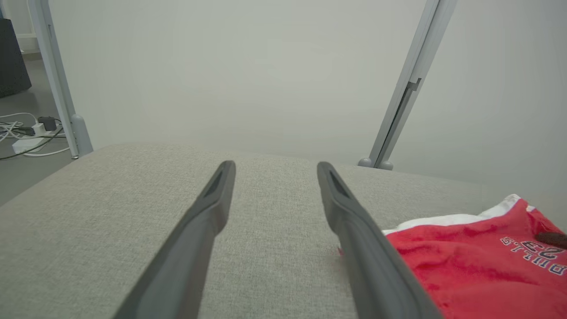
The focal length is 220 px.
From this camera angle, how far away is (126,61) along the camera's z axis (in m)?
0.61

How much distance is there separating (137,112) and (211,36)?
13.57 inches

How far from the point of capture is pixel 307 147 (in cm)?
69.6

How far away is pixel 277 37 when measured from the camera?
552 mm

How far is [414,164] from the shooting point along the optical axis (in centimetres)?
70.1

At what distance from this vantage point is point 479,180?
27.87 inches

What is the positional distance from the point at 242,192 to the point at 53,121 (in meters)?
1.34

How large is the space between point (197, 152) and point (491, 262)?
0.41 meters

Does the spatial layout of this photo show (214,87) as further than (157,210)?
Yes

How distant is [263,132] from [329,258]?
514mm

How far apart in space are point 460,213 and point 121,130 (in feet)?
2.98

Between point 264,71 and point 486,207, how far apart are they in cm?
54.8

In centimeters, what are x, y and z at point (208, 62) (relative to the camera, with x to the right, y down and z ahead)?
(-20.6, -25.0, 59.2)

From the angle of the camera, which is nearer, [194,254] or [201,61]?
[194,254]

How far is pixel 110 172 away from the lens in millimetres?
296

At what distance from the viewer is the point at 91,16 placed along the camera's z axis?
1.816ft

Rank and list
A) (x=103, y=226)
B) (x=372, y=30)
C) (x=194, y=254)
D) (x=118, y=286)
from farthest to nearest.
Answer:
(x=372, y=30) > (x=103, y=226) > (x=118, y=286) > (x=194, y=254)

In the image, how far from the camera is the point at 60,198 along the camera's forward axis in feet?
0.80

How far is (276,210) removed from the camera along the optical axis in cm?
25.7

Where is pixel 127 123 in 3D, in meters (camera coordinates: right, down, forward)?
(-0.514, -0.098, 0.703)

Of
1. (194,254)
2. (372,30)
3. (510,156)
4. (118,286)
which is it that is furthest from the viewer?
(510,156)

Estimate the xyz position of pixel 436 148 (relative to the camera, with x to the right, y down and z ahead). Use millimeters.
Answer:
(480, -17, 668)

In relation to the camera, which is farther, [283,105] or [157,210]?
[283,105]
